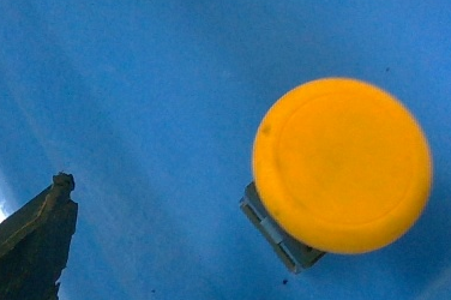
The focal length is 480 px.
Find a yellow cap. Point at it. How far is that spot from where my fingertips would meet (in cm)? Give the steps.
Where the fingertips would meet: pixel (266, 200), depth ≈ 10.1 cm
Yellow cap: pixel (341, 166), depth ≈ 9.9 cm
Forward = object depth - fingertip depth = 9.9 - 10.1 = -0.2 cm
Right of the fingertips ≈ 1.5 cm
Down from the fingertips ≈ -0.8 cm
Distance = √(forward² + right² + down²) = √((-0.2)² + 1.5² + (-0.8)²) = 1.7 cm
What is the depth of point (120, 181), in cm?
17.4
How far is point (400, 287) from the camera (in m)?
0.154
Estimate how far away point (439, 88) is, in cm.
18.3
